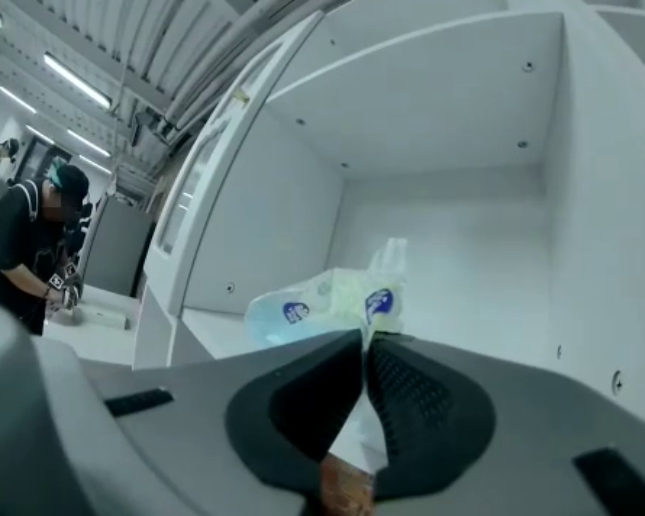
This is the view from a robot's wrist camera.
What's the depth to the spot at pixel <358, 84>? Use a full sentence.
The spot at pixel <358, 84> appears at a camera distance of 20.8 centimeters.

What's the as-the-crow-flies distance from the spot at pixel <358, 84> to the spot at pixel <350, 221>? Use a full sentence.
The vector from the spot at pixel <358, 84> to the spot at pixel <350, 221> has a length of 25.8 centimeters.

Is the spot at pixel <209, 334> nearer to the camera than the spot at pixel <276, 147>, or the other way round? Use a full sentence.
Comparing how far the spot at pixel <276, 147> and the spot at pixel <209, 334> are from the camera, the nearer is the spot at pixel <209, 334>.

